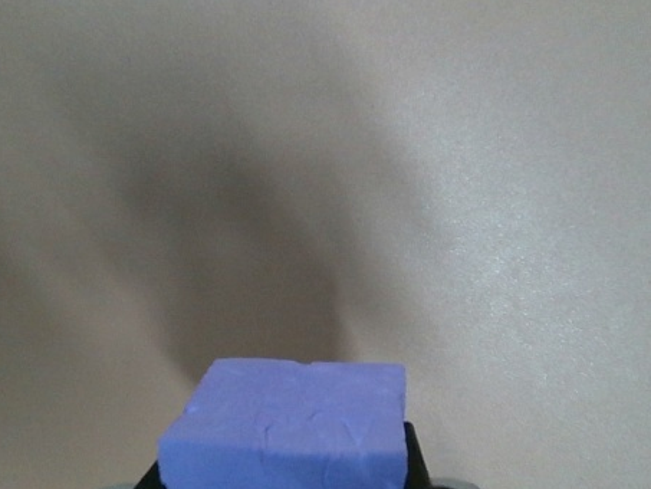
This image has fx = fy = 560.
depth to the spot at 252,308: 240 millimetres
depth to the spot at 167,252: 240 millimetres
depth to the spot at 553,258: 224 millimetres
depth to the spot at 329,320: 237 millimetres
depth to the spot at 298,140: 229 millimetres
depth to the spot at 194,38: 227 millimetres
